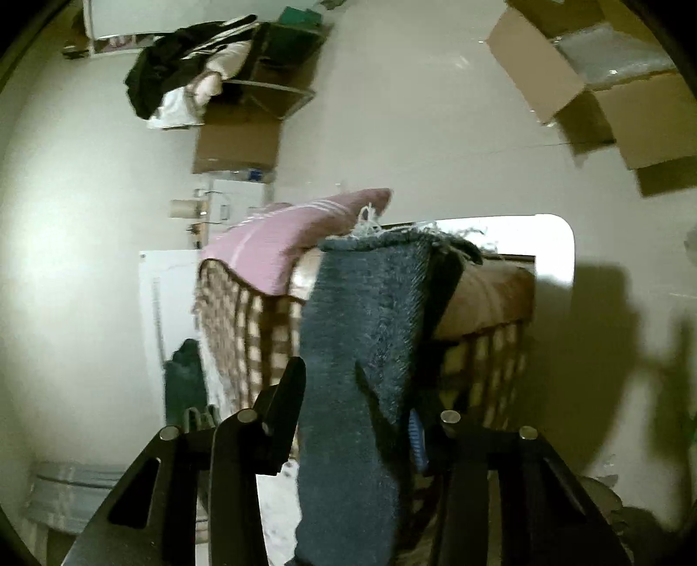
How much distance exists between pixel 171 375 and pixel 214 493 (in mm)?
2137

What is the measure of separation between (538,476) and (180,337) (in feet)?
7.498

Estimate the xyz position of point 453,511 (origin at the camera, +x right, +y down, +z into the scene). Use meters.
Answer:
(0.022, 0.044, 0.038)

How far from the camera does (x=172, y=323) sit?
1.789 metres

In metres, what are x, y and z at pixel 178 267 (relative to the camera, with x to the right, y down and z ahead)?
(-1.296, -0.216, 1.746)

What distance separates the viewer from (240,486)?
0.045 metres

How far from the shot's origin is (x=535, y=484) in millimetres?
39

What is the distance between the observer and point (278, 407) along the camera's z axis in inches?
3.15

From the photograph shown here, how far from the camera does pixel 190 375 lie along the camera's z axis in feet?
5.178

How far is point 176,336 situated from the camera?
1818 mm

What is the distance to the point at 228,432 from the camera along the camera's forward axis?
6.3 cm

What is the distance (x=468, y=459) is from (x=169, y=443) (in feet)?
0.267

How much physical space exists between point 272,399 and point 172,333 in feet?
7.275

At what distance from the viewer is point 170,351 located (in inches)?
71.13
